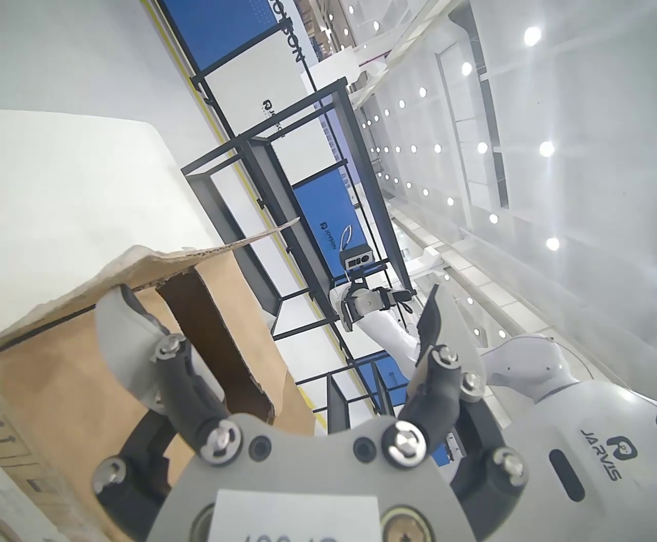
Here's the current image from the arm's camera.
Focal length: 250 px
**Determine the additional camera distance of the point at (340, 95) over the point at (117, 461). In m, please.**
approximately 0.63m

**Say which is nearer to the lens: the point at (85, 97) or the point at (457, 51).**
the point at (85, 97)

**Quick one: depth of the point at (350, 207) (m)?**
approximately 2.90m

**distance camera the point at (439, 62)
In m, please.**
approximately 4.26m

**how far the point at (85, 97) from the point at (117, 461)
In m, please.**
approximately 1.80m

**From where this photo was taken, how far away is the point at (227, 113) (m)?**
approximately 2.55m

**From the point at (350, 207), how far is the point at (227, 113) (m)?**
approximately 1.67m

